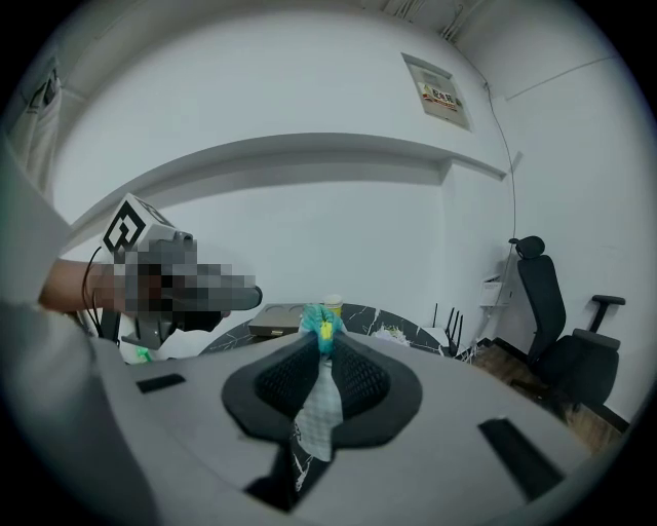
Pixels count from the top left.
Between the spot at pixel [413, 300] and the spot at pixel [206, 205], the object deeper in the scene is the spot at pixel [413, 300].
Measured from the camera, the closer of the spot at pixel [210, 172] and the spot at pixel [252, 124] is the spot at pixel [252, 124].
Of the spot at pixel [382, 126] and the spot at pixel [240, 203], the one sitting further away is the spot at pixel [240, 203].
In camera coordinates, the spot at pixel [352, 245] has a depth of 76.4cm.
